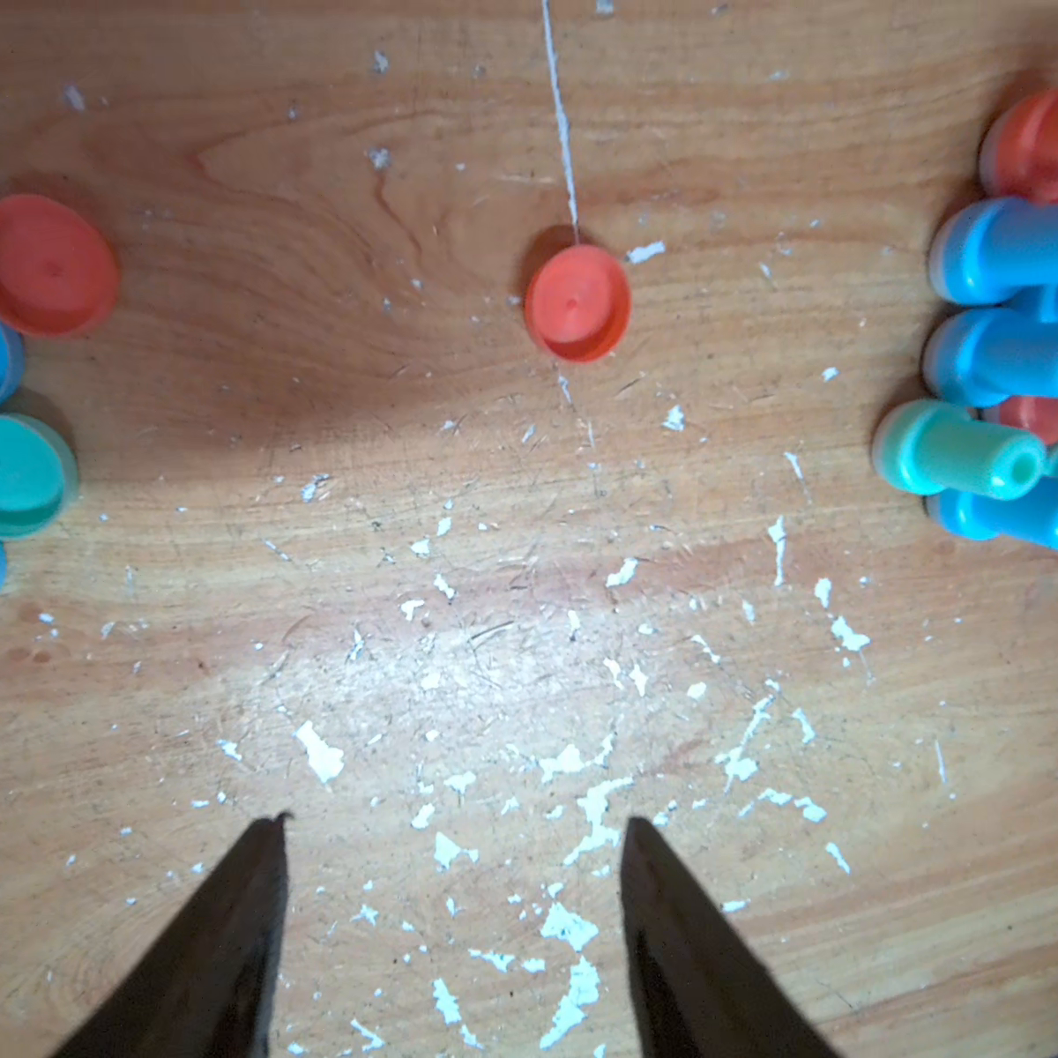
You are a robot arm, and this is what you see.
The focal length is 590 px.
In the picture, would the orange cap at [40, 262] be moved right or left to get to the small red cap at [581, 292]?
Right.

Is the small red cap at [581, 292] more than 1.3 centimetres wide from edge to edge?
Yes.

